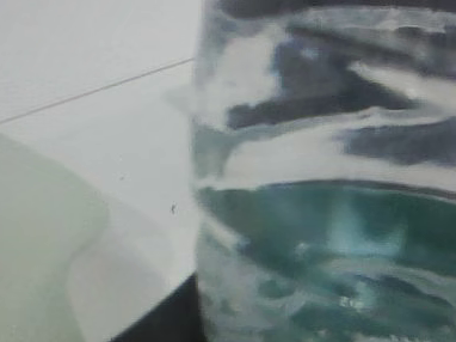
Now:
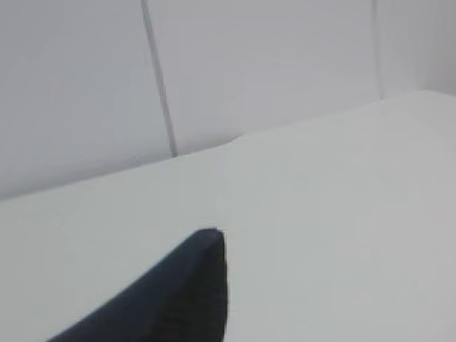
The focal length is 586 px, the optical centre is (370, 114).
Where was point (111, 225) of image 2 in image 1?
out of view
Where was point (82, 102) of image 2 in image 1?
out of view
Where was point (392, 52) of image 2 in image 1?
out of view
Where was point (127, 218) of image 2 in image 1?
out of view
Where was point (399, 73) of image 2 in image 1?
out of view
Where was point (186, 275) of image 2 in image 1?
on the gripper
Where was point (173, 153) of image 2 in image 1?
out of view
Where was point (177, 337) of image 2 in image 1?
on the gripper
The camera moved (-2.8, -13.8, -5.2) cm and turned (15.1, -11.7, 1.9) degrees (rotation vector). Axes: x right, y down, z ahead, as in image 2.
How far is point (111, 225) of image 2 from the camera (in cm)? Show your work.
Match in image 1: out of view, so can't triangulate
Depth by eye ≈ 67.0 cm
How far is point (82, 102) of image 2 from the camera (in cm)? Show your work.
Match in image 1: out of view, so can't triangulate
Depth by eye ≈ 80.1 cm
